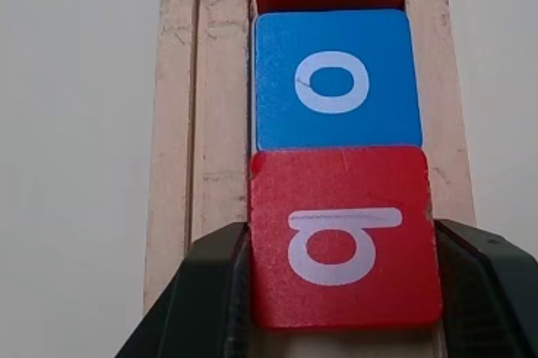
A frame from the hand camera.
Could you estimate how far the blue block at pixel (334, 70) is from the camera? Maybe 10.7 centimeters.
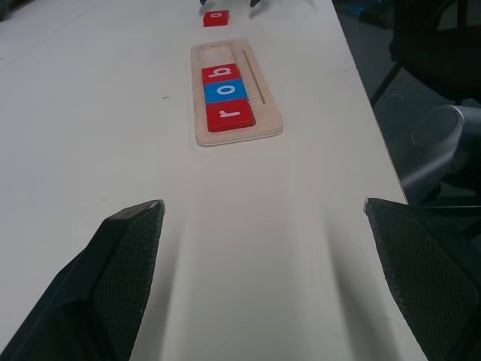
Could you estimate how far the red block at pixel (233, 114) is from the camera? Maybe 21.9 centimeters.
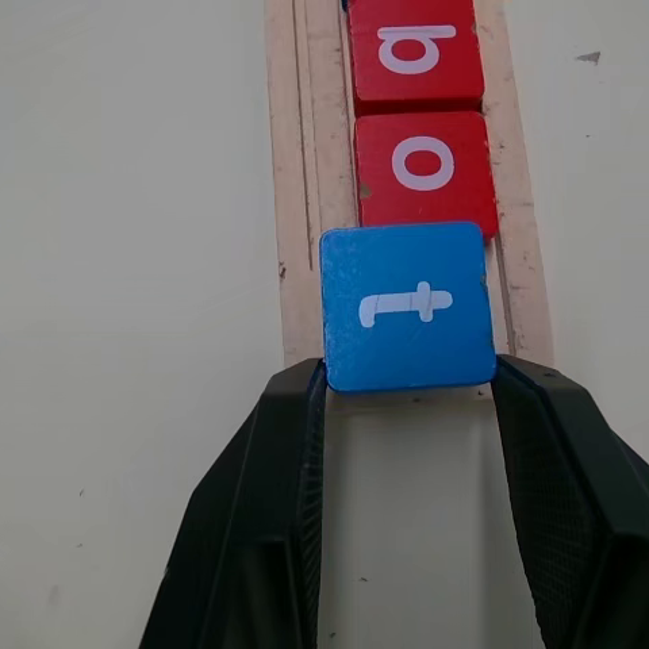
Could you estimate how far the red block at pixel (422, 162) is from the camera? Maybe 11.7 centimeters.
